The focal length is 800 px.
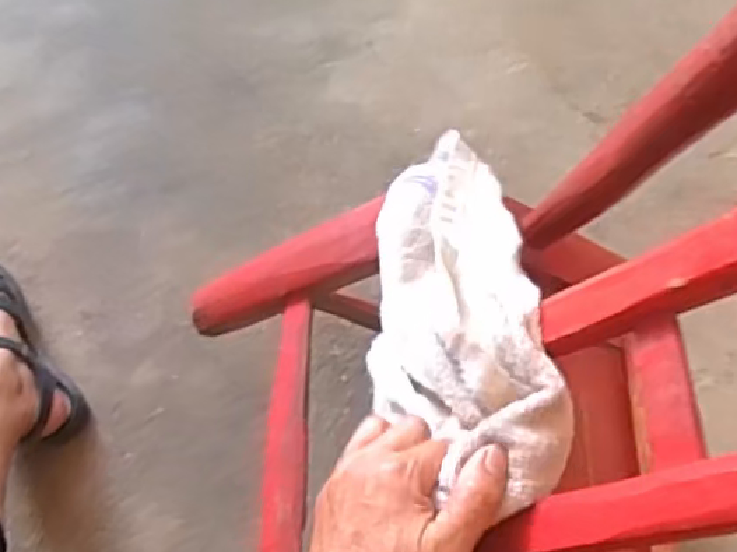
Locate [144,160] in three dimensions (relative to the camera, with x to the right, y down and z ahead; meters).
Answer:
(-0.265, -0.137, 0.949)

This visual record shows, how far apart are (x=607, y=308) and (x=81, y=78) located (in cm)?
80.3

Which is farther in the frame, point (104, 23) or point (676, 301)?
point (104, 23)

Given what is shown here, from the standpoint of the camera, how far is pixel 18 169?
36.81 inches

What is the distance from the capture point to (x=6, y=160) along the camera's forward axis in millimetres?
937

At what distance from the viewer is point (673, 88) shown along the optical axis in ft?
1.314

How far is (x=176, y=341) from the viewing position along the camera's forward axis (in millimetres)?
873

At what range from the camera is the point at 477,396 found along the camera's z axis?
0.411 metres

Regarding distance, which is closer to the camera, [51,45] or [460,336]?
[460,336]

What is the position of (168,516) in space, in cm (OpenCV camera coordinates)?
(-20.3, 24.4, 81.2)

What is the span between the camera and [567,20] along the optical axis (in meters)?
1.059

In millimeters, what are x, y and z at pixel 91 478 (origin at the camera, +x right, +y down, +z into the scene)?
(-280, 205, 811)

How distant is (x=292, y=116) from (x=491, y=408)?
647 mm

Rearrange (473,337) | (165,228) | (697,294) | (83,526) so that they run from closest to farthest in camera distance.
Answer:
(697,294)
(473,337)
(83,526)
(165,228)

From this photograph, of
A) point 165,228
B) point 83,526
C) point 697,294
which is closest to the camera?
point 697,294

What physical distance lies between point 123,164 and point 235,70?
18.2 centimetres

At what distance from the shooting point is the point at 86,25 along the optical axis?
1.007m

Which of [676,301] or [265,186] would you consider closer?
[676,301]

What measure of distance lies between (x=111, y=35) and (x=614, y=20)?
65.3 centimetres

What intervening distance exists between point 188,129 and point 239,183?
0.094 m

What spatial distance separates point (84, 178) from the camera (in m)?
0.936

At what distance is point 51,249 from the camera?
899 mm

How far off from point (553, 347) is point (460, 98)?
0.648 metres
